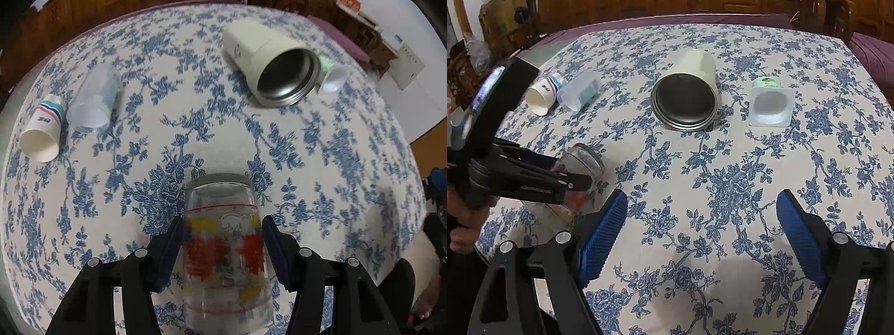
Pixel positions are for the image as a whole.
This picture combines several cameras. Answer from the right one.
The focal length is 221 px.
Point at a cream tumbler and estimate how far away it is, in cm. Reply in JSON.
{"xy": [690, 94], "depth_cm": 31.1}
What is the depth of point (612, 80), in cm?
44.5
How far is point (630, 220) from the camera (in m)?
0.223
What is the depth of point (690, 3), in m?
1.197
